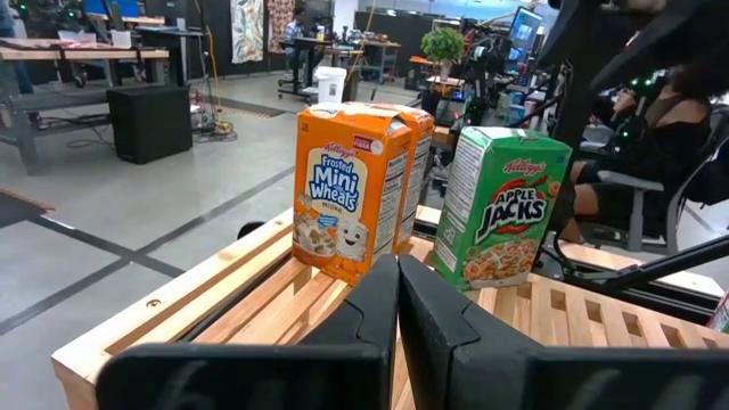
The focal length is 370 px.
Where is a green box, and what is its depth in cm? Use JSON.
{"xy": [501, 206], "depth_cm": 25.5}
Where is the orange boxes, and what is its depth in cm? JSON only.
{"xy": [342, 187], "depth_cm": 26.1}
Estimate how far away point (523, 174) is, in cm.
24.6
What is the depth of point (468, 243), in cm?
26.8
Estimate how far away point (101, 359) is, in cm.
20.0
